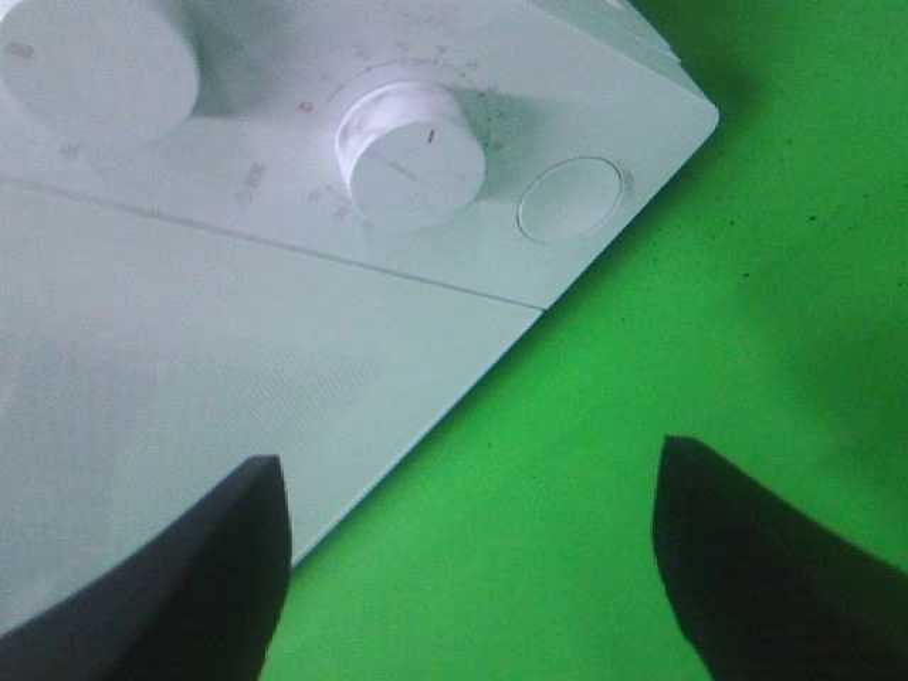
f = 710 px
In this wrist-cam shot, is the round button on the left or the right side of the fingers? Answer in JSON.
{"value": "right"}
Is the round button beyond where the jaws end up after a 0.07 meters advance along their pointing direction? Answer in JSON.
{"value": true}
